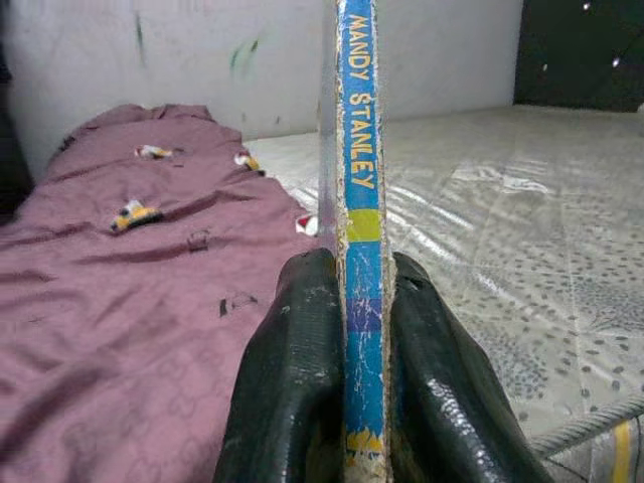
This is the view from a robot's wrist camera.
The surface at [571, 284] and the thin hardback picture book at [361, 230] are 0.406 m apart.
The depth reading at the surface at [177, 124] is 1.188 m.
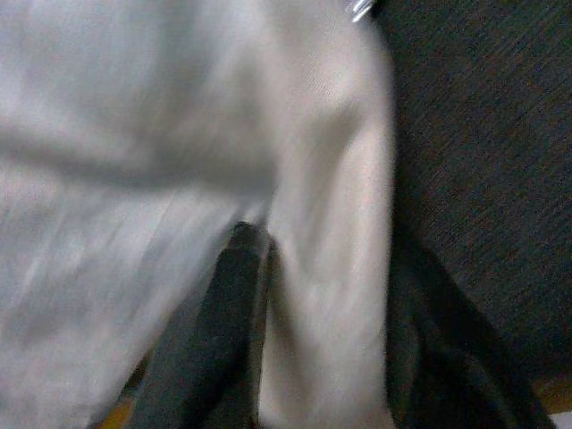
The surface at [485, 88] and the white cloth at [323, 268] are 0.056 m apart.
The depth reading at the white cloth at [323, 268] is 0.081 m.
